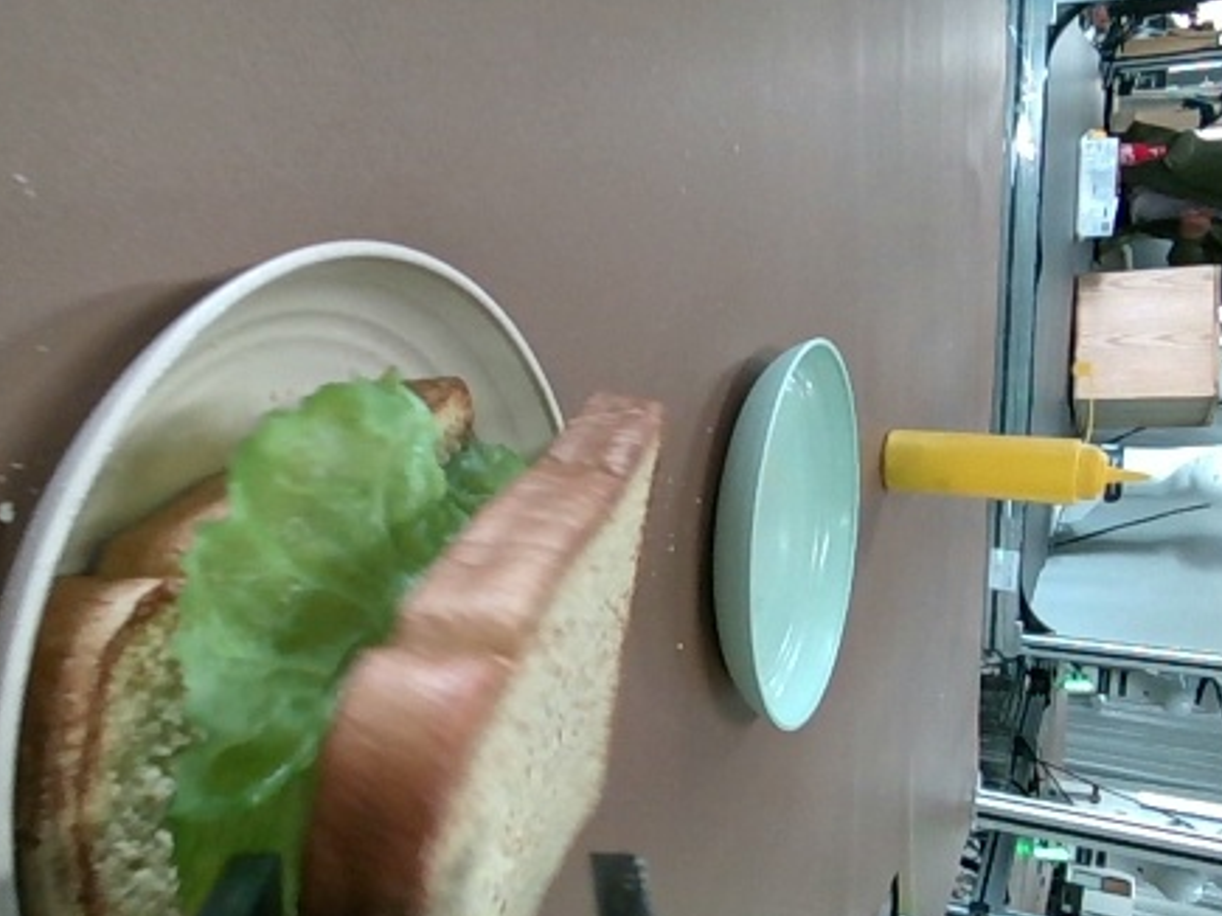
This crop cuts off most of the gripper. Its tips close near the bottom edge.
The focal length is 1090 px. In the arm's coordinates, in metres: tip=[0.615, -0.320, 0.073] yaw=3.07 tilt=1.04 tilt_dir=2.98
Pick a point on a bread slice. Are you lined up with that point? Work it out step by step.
Bread slice: pixel (467, 746)
Going straight down, the gripper lands at: (435, 909)
Offset right in the image ≈ -0.026 m, after correcting for the viewing angle (in raw pixels, the point is right of the landing spot)
Offset up in the image ≈ 0.040 m
Image right, in the arm's axes = (cos(yaw), sin(yaw)) = (cos(3.07), sin(3.07)) = (-0.997, 0.072)
Image up, in the arm's axes = (-sin(yaw), cos(yaw)) = (-0.072, -0.997)
Move = offset right × image right + offset up × image up = -0.026 × (-0.997, 0.072) + 0.040 × (-0.072, -0.997) = (0.023, -0.042) m
Goal = tip + move = (0.615, -0.320) + (0.023, -0.042) = (0.638, -0.362) m
Distance to move = √(0.023² + (-0.042)²) = 0.048 m
Lined up (within 0.02 m)? 0.048 ≥ 0.02, so no
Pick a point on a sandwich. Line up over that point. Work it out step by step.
Sandwich: pixel (355, 543)
Going straight down, the gripper lands at: (435, 909)
Offset right in the image ≈ 0.016 m, after correcting for the viewing angle (in raw pixels, the point is left of the landing spot)
Offset up in the image ≈ 0.051 m
Image right, in the arm's axes = (cos(yaw), sin(yaw)) = (cos(3.07), sin(3.07)) = (-0.997, 0.072)
Image up, in the arm's axes = (-sin(yaw), cos(yaw)) = (-0.072, -0.997)
Move = offset right × image right + offset up × image up = 0.016 × (-0.997, 0.072) + 0.051 × (-0.072, -0.997) = (-0.020, -0.050) m
Goal = tip + move = (0.615, -0.320) + (-0.020, -0.050) = (0.595, -0.370) m
Distance to move = √((-0.020)² + (-0.050)²) = 0.054 m
Already lined up (within 0.02 m)? 0.054 ≥ 0.02, so no
